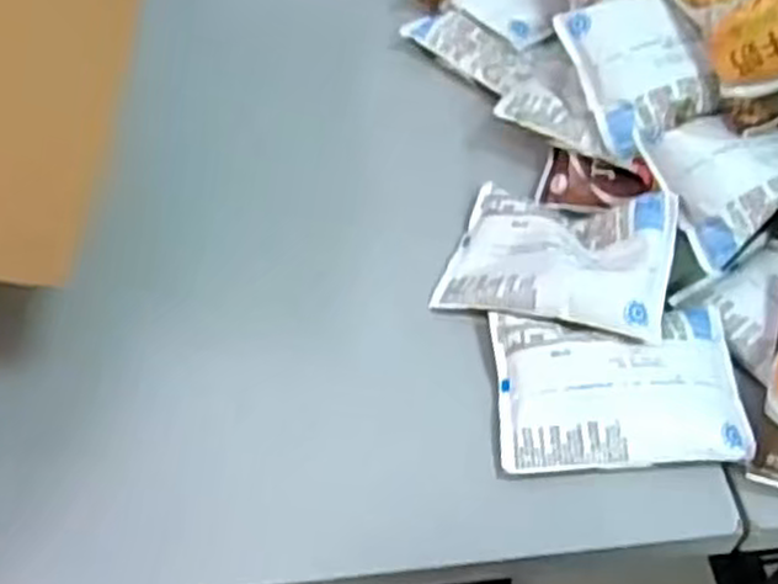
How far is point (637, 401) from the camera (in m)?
0.469
